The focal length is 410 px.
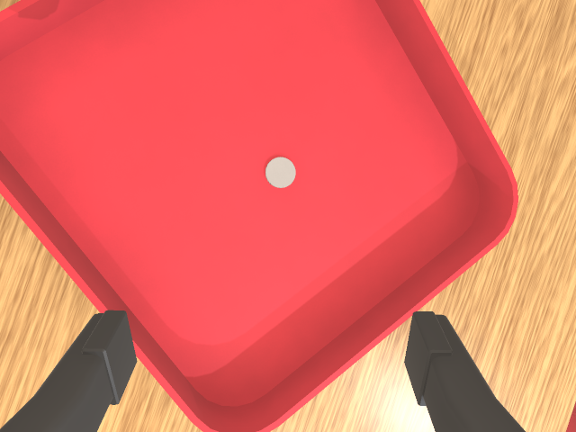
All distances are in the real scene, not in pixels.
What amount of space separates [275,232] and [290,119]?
79 millimetres

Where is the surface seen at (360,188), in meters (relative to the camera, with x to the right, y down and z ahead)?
(0.053, -0.020, 0.299)

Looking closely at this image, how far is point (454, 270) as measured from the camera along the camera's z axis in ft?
0.937

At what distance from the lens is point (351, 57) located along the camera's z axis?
292mm

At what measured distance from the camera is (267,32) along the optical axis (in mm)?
277

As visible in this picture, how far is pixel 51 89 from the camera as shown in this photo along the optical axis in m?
0.248

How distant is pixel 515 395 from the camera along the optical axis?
347 millimetres

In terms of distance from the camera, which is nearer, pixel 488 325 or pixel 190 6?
pixel 190 6

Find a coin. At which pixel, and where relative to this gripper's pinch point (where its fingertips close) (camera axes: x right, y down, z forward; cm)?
[280, 172], offset (0.0, -6.5, 16.3)

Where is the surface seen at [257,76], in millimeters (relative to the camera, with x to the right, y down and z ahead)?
(-20, -94, 277)

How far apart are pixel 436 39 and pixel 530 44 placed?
117 mm

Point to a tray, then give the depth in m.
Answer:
(194, 205), 0.272 m

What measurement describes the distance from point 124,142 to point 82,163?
0.092 feet

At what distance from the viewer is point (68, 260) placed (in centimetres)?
22.6

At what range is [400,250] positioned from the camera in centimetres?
31.0

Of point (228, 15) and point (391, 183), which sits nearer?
point (228, 15)

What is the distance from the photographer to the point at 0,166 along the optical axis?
0.227 m

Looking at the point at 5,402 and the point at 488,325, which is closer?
the point at 5,402

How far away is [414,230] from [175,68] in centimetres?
20.4
